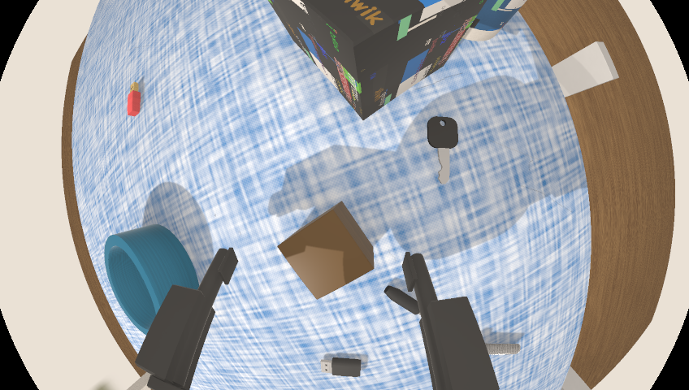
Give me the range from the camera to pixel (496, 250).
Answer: about 5.0 inches
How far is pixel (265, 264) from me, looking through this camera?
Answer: about 5.7 inches
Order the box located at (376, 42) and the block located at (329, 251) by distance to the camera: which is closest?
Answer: the box
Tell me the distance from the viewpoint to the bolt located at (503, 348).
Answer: about 4.7 inches
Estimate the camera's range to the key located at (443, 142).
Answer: about 4.8 inches
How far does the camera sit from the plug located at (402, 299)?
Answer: about 5.0 inches
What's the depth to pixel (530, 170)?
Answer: about 4.7 inches
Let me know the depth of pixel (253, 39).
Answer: about 5.2 inches
